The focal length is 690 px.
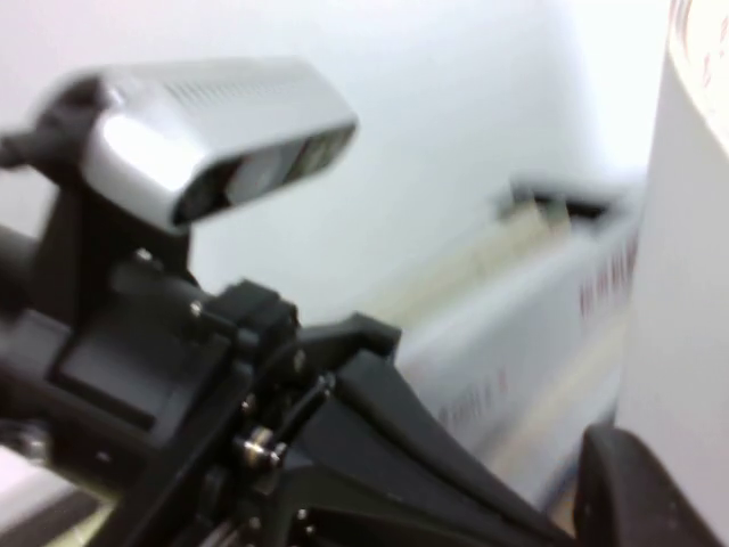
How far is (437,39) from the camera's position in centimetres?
61.3

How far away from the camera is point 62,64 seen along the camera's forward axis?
1.501ft

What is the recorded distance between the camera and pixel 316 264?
60.5cm

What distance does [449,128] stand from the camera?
0.64 metres

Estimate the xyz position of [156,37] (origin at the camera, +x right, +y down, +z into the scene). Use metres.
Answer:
(-0.139, -0.172, 0.486)

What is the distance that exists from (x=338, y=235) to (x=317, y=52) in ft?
0.50

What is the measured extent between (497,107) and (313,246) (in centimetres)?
23.1

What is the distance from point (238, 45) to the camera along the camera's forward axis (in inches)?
20.55

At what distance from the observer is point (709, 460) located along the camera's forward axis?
0.10m

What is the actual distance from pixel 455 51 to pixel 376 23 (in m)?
0.09

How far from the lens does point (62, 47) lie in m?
0.46

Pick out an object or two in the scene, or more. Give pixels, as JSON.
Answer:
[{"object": "pale cover", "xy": [695, 229]}]

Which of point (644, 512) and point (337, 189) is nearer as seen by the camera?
point (644, 512)

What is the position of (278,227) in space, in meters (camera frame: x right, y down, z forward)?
(-0.065, -0.046, 0.578)

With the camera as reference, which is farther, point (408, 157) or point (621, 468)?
point (408, 157)

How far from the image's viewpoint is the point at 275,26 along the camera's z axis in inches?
21.04

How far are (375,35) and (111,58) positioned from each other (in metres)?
0.22

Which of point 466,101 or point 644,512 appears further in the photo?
point 466,101
